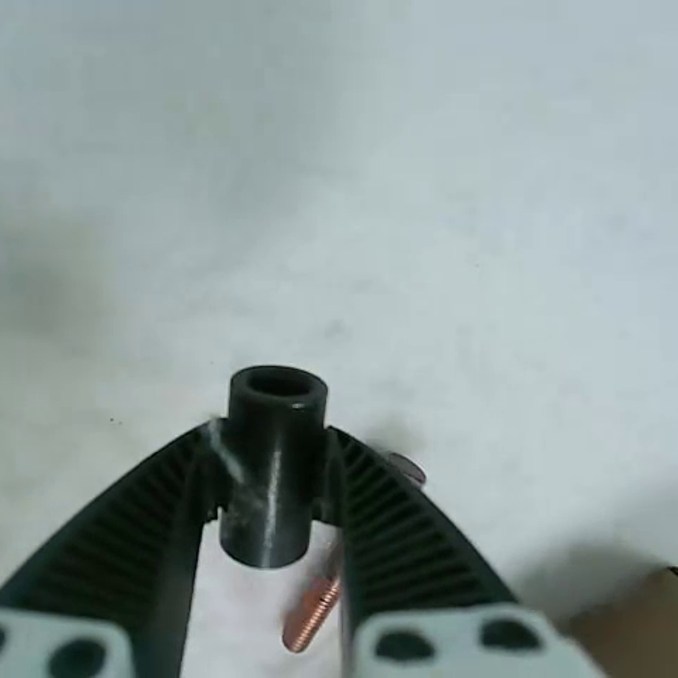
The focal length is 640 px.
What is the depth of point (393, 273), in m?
0.177
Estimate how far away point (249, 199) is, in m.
0.169
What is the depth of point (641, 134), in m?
0.176
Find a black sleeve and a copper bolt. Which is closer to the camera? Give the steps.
Black sleeve: pixel (276, 425), depth ≈ 11.7 cm
Copper bolt: pixel (311, 615), depth ≈ 19.5 cm
Compare the depths: 11.7 < 19.5
Answer: black sleeve
